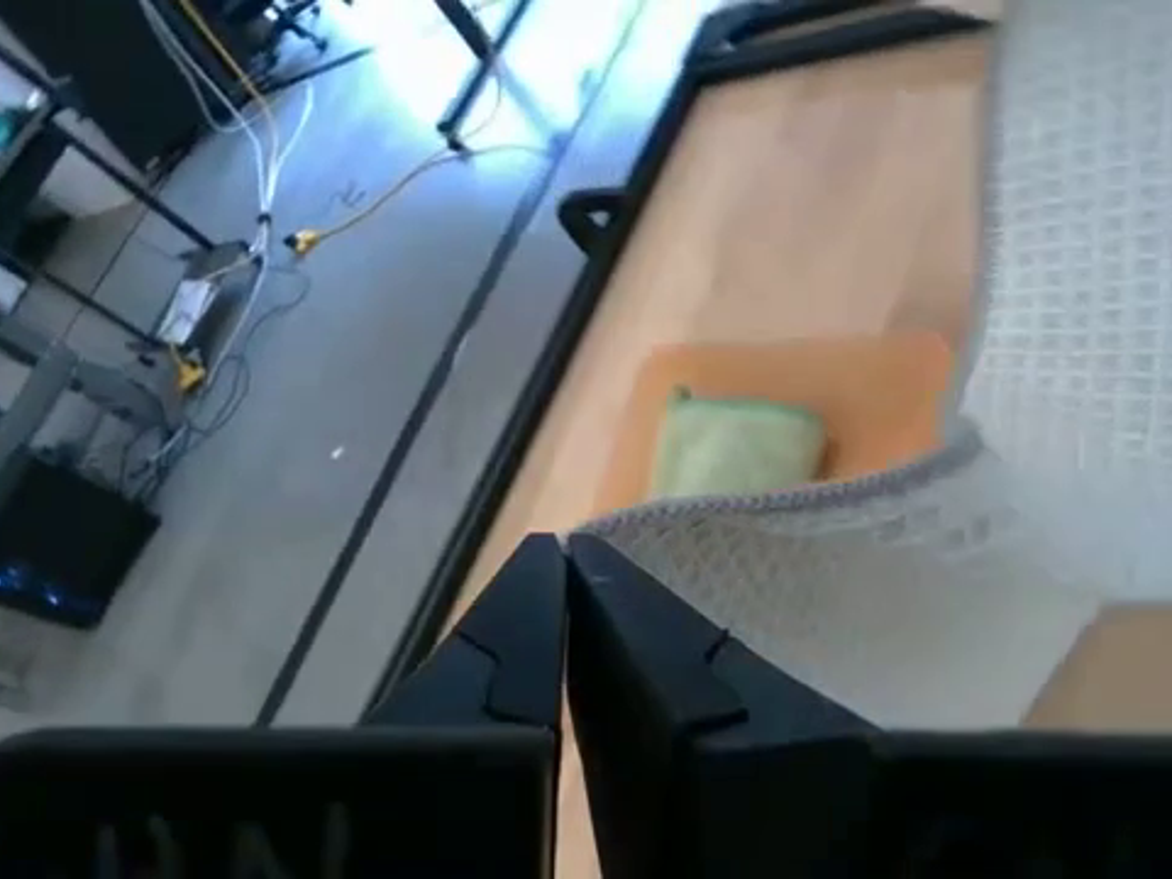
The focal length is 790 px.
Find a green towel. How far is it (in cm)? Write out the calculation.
Position in the image: (738, 448)
Edges: (657, 441), (819, 463)
Size in pixels = √((819 − 657)² + (463 − 441)²) = 163 px
Actual size ≈ 9.7 cm
Depth = focal length × actual size / size in pixels = 790 × 9.7 / 163 = 47.0 cm
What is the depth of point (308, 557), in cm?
228.6
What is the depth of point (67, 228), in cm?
382.9
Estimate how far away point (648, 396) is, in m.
0.560
